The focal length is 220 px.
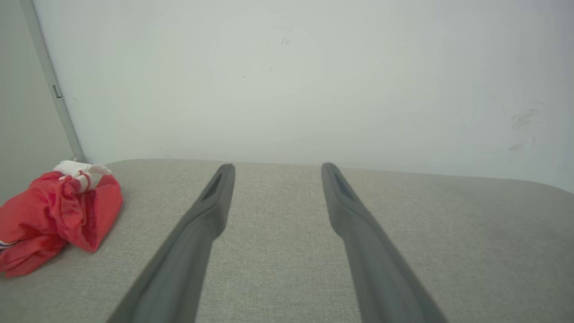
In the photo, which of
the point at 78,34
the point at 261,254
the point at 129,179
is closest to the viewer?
the point at 261,254

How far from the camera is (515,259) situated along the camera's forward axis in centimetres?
26.9

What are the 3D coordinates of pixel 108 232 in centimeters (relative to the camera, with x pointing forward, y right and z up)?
(27.9, -23.2, -10.3)

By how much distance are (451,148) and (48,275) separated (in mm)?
912

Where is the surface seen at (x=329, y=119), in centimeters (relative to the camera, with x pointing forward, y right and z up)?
(63.9, 13.0, 10.1)

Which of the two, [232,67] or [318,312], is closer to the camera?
[318,312]

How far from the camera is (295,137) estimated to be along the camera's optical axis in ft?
2.185

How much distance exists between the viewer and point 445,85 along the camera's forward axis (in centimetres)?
59.3

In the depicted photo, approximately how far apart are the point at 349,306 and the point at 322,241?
0.081m

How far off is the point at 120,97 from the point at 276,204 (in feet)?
1.956

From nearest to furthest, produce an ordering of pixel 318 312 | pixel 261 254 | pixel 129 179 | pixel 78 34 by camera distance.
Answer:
pixel 318 312 < pixel 261 254 < pixel 129 179 < pixel 78 34

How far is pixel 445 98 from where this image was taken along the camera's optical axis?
1.988 feet

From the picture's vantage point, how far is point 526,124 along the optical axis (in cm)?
63.1

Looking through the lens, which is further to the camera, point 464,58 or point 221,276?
point 464,58

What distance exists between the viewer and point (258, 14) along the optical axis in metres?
0.534

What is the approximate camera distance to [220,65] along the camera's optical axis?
1.918 feet

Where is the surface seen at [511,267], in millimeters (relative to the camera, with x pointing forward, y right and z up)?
(258, 288, -145)

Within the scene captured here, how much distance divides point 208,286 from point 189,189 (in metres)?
0.189

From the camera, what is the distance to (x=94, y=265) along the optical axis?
0.236 meters

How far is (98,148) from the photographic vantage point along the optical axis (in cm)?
70.2

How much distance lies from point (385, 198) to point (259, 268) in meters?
0.250

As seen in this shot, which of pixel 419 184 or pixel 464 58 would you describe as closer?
pixel 419 184

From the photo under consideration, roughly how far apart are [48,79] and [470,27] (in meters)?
1.146
